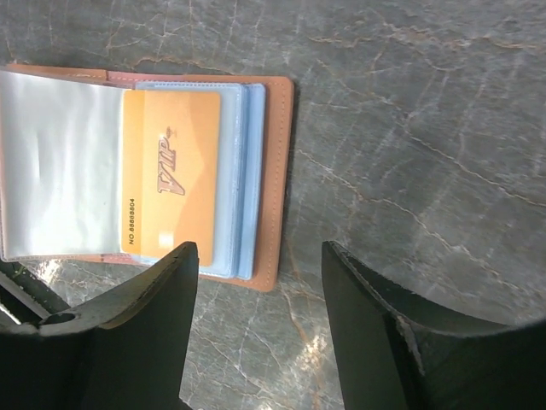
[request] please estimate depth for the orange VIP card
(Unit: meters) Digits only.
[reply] 0.184
